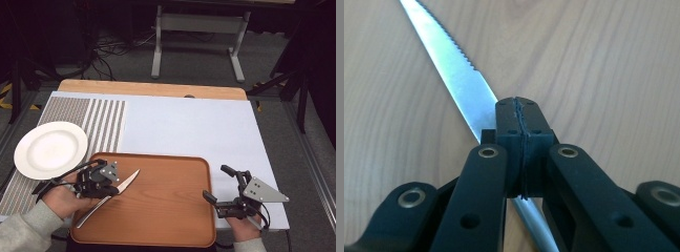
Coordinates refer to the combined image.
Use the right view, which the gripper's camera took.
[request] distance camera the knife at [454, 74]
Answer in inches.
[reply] 5.2 in from the camera.
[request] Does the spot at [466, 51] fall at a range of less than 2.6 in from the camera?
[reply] no
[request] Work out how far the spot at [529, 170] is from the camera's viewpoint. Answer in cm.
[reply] It's 8.3 cm away.
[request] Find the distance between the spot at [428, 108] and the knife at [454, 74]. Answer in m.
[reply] It's about 0.025 m.
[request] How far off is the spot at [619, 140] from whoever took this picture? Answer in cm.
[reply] Maybe 13.7 cm.
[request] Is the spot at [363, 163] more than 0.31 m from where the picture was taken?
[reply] no
